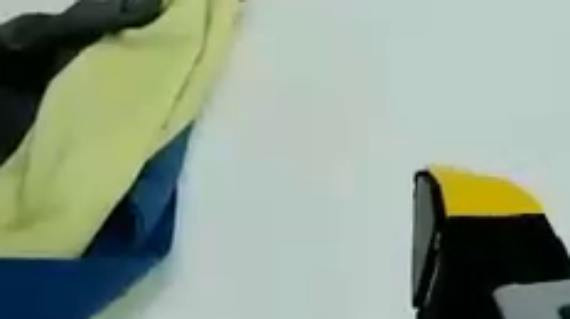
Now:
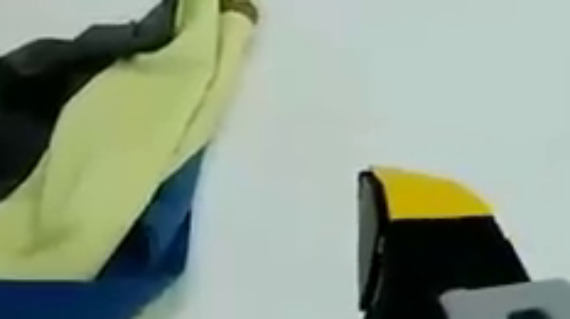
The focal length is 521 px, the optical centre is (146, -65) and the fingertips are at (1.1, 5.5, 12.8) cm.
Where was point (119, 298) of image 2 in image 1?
[104, 277]
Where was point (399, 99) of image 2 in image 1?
[391, 79]
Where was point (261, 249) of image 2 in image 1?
[249, 229]
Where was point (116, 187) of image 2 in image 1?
[102, 164]
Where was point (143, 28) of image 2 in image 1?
[131, 3]
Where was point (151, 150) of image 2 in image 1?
[137, 127]
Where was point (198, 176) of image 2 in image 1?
[185, 154]
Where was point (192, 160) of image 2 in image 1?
[179, 138]
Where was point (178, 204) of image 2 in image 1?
[164, 182]
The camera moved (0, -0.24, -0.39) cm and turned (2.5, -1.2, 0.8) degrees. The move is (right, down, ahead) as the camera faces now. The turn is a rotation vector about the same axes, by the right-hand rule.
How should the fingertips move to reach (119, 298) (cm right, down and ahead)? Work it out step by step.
In image 1: (104, 277)
Lens distortion: too large to triangulate
Depth by eye ≈ 17.4 cm
Right of the camera ≈ -1.1 cm
Down from the camera ≈ 14.8 cm
Offset = (right, down, depth) - fingertips = (-1.1, 14.8, 17.4) - (1.1, 5.5, 12.8) = (-2.2, 9.3, 4.6) cm
Between the fingers? no
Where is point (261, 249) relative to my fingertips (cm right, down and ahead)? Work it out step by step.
In image 1: (249, 229)
Lens distortion: too large to triangulate
Depth by eye ≈ 21.3 cm
Right of the camera ≈ 5.5 cm
Down from the camera ≈ 15.1 cm
Offset = (right, down, depth) - fingertips = (5.5, 15.1, 21.3) - (1.1, 5.5, 12.8) = (4.4, 9.6, 8.5) cm
Between the fingers? no
